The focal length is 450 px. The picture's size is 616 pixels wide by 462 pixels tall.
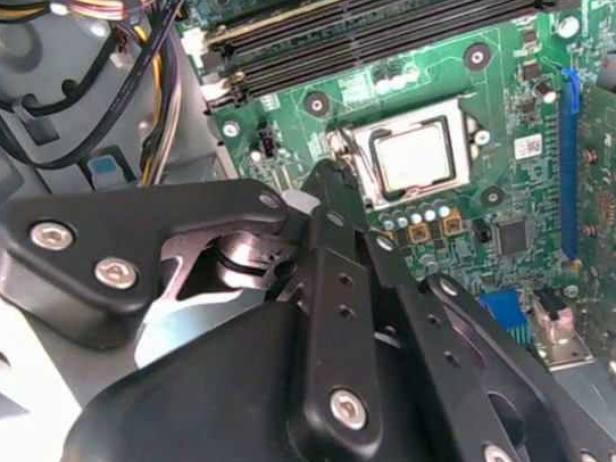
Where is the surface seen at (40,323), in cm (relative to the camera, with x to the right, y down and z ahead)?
(-4.2, 1.5, 6.9)

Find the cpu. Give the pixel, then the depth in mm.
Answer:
[417, 159], 224 mm

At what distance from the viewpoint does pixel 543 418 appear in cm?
9.2

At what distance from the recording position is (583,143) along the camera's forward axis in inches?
8.18

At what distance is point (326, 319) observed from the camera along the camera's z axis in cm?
8.0

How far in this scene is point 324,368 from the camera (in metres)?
0.070

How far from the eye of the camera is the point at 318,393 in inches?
2.53

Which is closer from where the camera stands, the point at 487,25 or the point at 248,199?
the point at 248,199

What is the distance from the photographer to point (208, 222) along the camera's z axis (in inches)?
3.81

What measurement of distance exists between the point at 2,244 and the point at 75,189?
0.671 ft

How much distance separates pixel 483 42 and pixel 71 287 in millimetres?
199

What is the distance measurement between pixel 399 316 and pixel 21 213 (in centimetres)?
7.4

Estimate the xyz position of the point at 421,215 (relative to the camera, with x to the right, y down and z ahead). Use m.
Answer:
(0.061, -0.008, 0.243)

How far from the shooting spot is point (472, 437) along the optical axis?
70 mm

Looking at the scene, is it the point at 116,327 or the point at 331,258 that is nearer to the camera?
the point at 116,327

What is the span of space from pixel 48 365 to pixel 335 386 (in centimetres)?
4.3

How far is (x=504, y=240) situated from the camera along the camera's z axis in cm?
25.7

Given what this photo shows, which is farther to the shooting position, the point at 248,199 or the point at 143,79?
the point at 143,79

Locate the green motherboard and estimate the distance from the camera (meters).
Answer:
[502, 74], 0.208 meters
